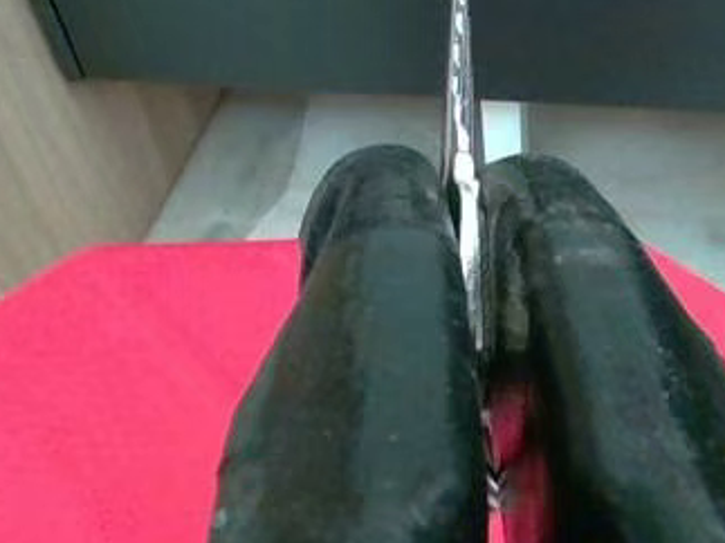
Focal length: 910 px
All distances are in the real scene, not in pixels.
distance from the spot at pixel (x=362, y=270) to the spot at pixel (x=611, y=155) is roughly 35 inches
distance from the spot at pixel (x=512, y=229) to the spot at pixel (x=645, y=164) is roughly 34 inches
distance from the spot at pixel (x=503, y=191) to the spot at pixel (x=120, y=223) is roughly 33 inches
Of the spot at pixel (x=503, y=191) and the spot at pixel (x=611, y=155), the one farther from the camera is the spot at pixel (x=611, y=155).
